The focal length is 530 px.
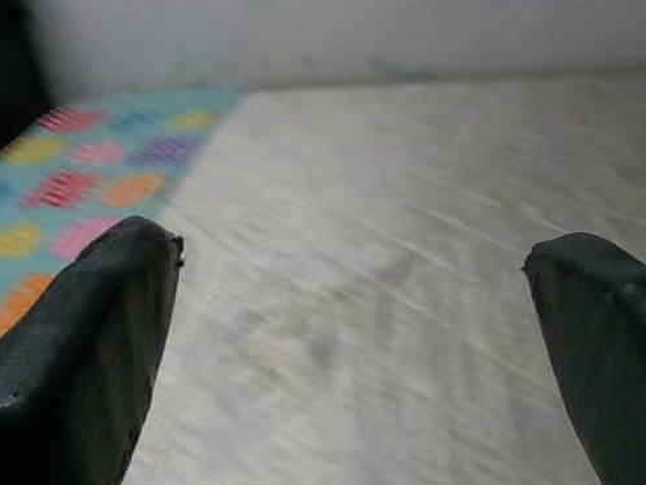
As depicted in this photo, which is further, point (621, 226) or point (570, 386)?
point (621, 226)

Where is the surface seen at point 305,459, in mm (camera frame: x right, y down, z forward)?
(-17, 212, 529)

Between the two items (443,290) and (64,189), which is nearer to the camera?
(443,290)

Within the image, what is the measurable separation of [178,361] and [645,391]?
24.96 inches

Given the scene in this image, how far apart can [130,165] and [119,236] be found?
1110 millimetres

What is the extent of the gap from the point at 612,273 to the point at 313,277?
68.8 centimetres

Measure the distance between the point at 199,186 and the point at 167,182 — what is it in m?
0.073

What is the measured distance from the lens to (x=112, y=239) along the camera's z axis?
0.088 m

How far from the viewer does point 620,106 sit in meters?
1.153

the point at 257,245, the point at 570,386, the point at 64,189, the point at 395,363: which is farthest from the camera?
the point at 64,189

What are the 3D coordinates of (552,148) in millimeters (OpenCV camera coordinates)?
(437, -179, 1019)

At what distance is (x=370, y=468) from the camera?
515 mm

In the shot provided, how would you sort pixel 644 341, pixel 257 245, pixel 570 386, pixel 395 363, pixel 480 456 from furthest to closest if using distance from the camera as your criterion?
pixel 257 245 → pixel 395 363 → pixel 480 456 → pixel 570 386 → pixel 644 341

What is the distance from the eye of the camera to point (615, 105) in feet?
3.816

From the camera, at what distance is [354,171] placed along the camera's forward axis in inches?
39.92

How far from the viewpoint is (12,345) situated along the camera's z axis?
6.2 cm

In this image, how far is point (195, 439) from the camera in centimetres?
55.9

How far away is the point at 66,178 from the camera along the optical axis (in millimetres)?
1091

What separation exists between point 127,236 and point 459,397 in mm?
540

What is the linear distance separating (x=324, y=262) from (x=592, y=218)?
1.379 ft

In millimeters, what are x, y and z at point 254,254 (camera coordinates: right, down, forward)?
(-105, 19, 823)

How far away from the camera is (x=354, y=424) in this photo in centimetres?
55.8

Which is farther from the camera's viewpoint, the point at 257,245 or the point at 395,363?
the point at 257,245
